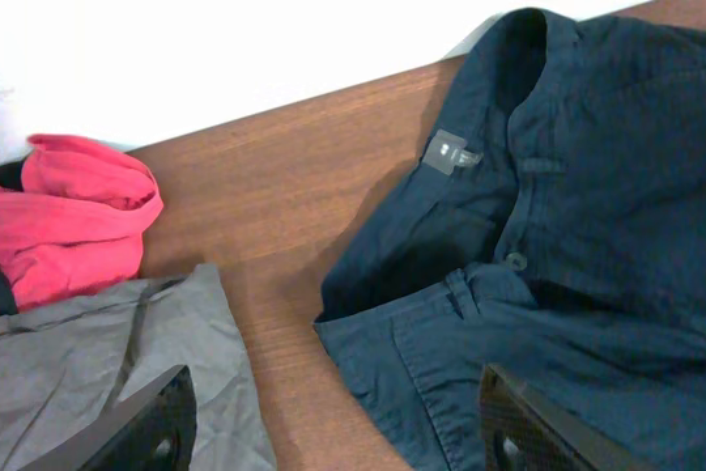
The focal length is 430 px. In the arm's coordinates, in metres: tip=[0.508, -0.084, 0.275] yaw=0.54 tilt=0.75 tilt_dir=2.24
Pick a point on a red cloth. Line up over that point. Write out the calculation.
Red cloth: at (58, 230)
Going straight down, the gripper lands at: (373, 370)
Error right in the image ≈ -0.291 m
Error up in the image ≈ 0.118 m
Image right, in the arm's axes = (cos(yaw), sin(yaw)) = (cos(0.54), sin(0.54)) = (0.858, 0.514)
Image up, in the arm's axes = (-sin(yaw), cos(yaw)) = (-0.514, 0.858)
Move = error right · image right + error up · image up = -0.291 · (0.858, 0.514) + 0.118 · (-0.514, 0.858) = (-0.310, -0.048) m
New position = tip + move = (0.508, -0.084) + (-0.310, -0.048) = (0.198, -0.132) m
Length of the move = √((-0.310)² + (-0.048)²) = 0.314 m
Lined up before moving (within 0.02 m)? 0.314 ≥ 0.02, so no
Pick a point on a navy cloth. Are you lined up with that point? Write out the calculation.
Navy cloth: at (554, 262)
Going straight down, the gripper lands at: (373, 370)
Error right in the image ≈ 0.152 m
Error up in the image ≈ 0.088 m
Image right, in the arm's axes = (cos(yaw), sin(yaw)) = (cos(0.54), sin(0.54)) = (0.858, 0.514)
Image up, in the arm's axes = (-sin(yaw), cos(yaw)) = (-0.514, 0.858)
Move = error right · image right + error up · image up = 0.152 · (0.858, 0.514) + 0.088 · (-0.514, 0.858) = (0.085, 0.154) m
New position = tip + move = (0.508, -0.084) + (0.085, 0.154) = (0.593, 0.070) m
Length of the move = √(0.085² + 0.154²) = 0.176 m
Lined up (within 0.02 m)? 0.176 ≥ 0.02, so no
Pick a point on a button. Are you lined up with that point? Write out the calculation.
Button: at (514, 261)
Going straight down, the gripper lands at: (373, 370)
Error right in the image ≈ 0.118 m
Error up in the image ≈ 0.088 m
Image right, in the arm's axes = (cos(yaw), sin(yaw)) = (cos(0.54), sin(0.54)) = (0.858, 0.514)
Image up, in the arm's axes = (-sin(yaw), cos(yaw)) = (-0.514, 0.858)
Move = error right · image right + error up · image up = 0.118 · (0.858, 0.514) + 0.088 · (-0.514, 0.858) = (0.056, 0.136) m
New position = tip + move = (0.508, -0.084) + (0.056, 0.136) = (0.564, 0.052) m
Length of the move = √(0.056² + 0.136²) = 0.147 m
Lined up (within 0.02 m)? 0.147 ≥ 0.02, so no
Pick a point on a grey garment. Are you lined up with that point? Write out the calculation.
Grey garment: at (22, 378)
Going straight down, the gripper lands at: (373, 370)
Error right in the image ≈ -0.287 m
Error up in the image ≈ -0.011 m
Image right, in the arm's axes = (cos(yaw), sin(yaw)) = (cos(0.54), sin(0.54)) = (0.858, 0.514)
Image up, in the arm's axes = (-sin(yaw), cos(yaw)) = (-0.514, 0.858)
Move = error right · image right + error up · image up = -0.287 · (0.858, 0.514) + (-0.011) · (-0.514, 0.858) = (-0.241, -0.157) m
New position = tip + move = (0.508, -0.084) + (-0.241, -0.157) = (0.267, -0.241) m
Length of the move = √((-0.241)² + (-0.157)²) = 0.288 m
Lined up (within 0.02 m)? 0.288 ≥ 0.02, so no
